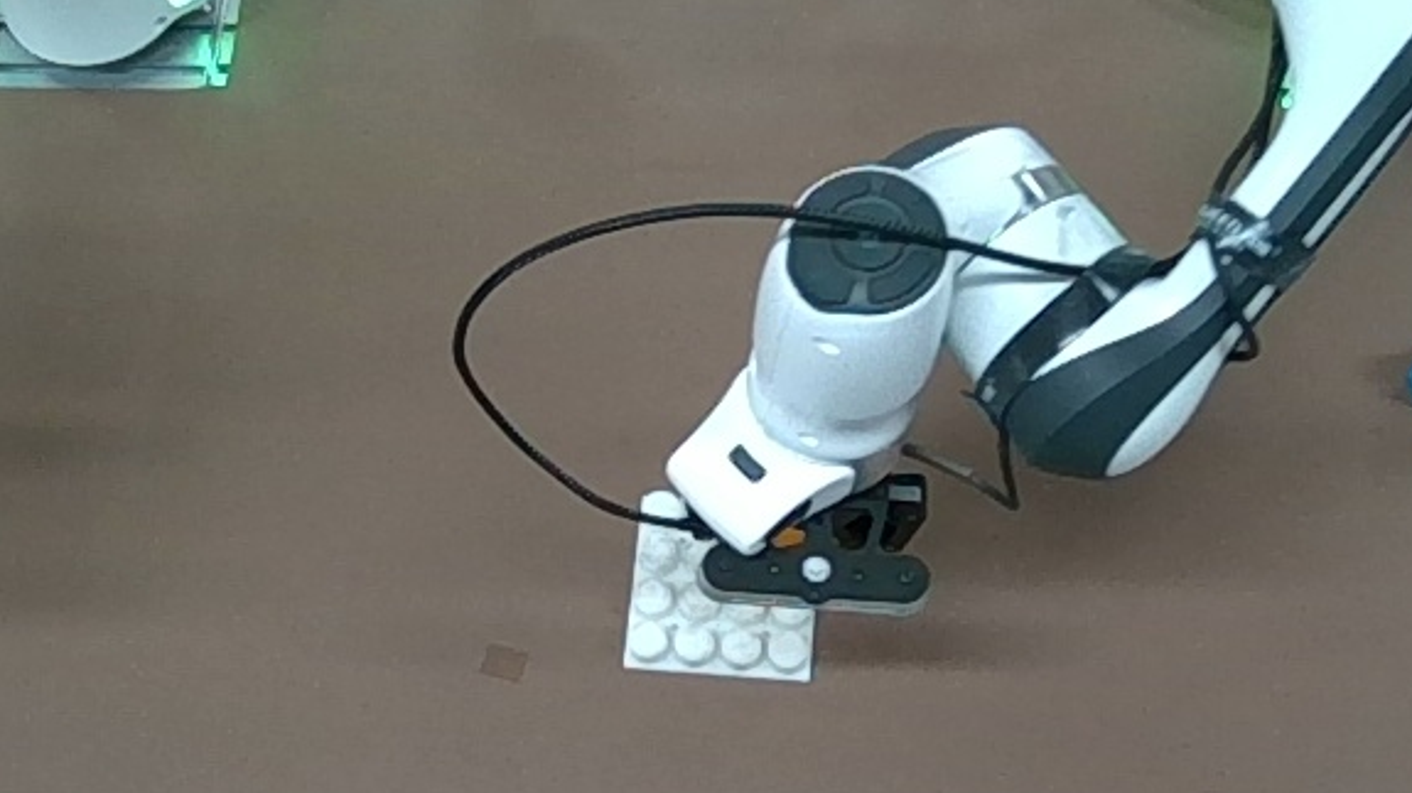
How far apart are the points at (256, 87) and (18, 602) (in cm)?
45.0
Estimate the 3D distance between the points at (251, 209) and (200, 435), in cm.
19.1
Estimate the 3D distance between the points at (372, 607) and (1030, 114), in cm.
63.6
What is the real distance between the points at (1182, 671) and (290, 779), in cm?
61.6
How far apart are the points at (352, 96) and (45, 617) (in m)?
0.47
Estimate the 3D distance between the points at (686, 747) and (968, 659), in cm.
20.6
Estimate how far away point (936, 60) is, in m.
1.26
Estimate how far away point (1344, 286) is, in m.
1.21
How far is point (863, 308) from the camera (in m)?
0.68
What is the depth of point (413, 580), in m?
1.13
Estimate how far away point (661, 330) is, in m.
1.20
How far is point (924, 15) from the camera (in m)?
1.27
